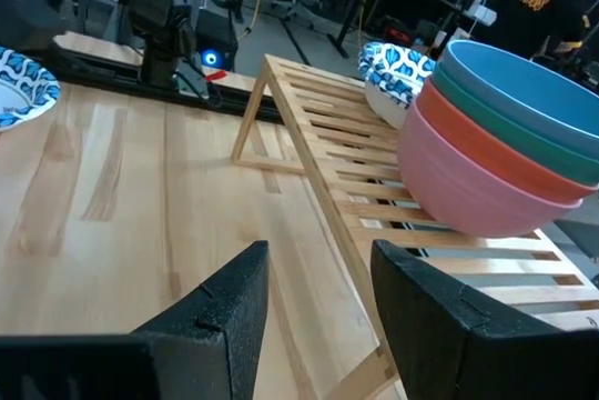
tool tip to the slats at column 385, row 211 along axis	0.176 metres
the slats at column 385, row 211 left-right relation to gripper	right
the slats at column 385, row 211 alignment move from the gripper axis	right by 0.062 metres, then down by 0.056 metres
